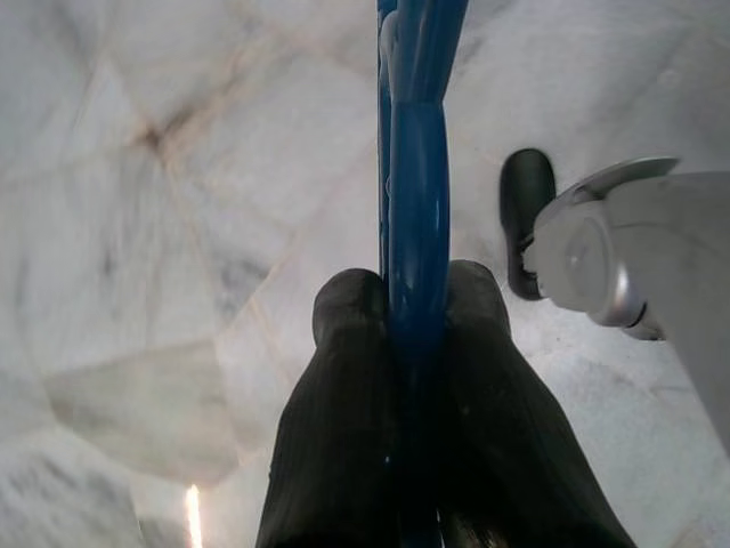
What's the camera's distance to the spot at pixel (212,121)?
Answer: About 63 centimeters.
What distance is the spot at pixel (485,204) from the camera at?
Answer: About 59 centimeters.
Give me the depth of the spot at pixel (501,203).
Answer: About 59 centimeters.
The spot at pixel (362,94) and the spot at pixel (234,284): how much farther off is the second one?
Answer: About 9 centimeters.
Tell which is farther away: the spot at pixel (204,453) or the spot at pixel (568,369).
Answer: The spot at pixel (204,453).
